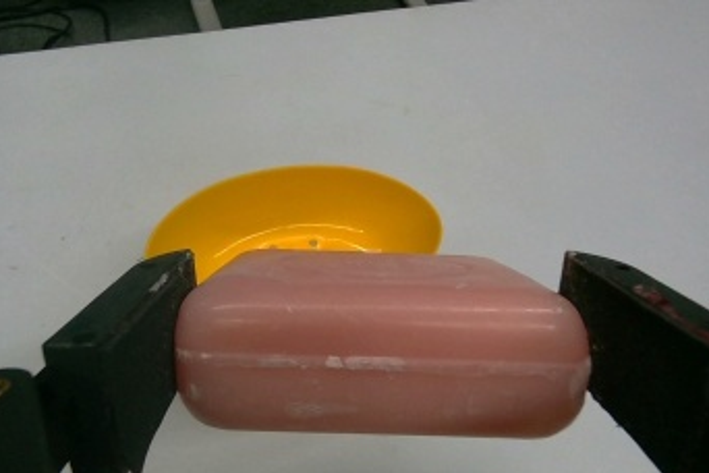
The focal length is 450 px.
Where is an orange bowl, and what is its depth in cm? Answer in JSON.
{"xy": [297, 212], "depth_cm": 22.5}
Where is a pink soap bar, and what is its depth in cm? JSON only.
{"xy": [380, 345], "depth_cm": 7.3}
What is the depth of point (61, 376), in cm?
6.3
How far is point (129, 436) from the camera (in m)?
0.068
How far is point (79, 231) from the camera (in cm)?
24.6
